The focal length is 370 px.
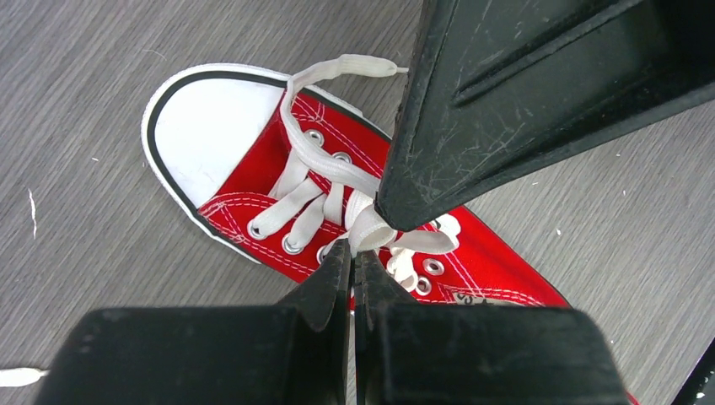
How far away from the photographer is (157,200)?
195 millimetres

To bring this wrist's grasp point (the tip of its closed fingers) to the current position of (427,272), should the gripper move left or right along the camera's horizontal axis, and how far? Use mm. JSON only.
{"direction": "right", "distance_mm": 34}

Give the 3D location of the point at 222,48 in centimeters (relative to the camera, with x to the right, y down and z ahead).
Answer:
(-7.3, -8.4, 19.7)

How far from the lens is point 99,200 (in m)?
0.192

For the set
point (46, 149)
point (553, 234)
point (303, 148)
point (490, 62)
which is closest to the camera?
point (490, 62)

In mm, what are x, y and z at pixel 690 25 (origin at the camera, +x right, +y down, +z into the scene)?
(63, -34, 69)

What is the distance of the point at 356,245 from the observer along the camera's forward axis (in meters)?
0.130

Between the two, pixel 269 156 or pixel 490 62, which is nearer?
pixel 490 62

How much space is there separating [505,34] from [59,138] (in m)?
0.220

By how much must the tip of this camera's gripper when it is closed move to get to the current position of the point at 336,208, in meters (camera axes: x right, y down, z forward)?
(-0.006, -0.016, 0.012)

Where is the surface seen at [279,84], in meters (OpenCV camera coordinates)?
(-0.035, -0.053, 0.163)

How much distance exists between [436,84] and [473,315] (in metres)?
0.058

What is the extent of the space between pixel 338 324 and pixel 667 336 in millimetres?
261

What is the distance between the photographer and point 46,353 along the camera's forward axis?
19.1cm

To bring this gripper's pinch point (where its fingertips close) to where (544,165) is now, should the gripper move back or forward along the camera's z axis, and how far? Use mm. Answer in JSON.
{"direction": "back", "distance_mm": 66}

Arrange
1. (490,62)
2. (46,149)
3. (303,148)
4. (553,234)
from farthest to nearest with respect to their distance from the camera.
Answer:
1. (553,234)
2. (46,149)
3. (303,148)
4. (490,62)

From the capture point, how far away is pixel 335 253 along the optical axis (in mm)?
126

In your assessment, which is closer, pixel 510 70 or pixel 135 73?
pixel 510 70

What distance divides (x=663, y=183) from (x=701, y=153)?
0.108 feet

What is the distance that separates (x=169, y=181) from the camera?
0.158m

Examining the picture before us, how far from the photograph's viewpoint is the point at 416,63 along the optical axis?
78 millimetres

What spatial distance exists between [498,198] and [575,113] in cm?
14.0

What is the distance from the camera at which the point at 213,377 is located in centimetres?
3.0

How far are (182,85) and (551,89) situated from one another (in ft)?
0.457

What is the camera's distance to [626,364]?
8.93 inches

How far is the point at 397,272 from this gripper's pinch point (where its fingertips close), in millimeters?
25

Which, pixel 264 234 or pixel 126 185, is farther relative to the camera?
pixel 126 185
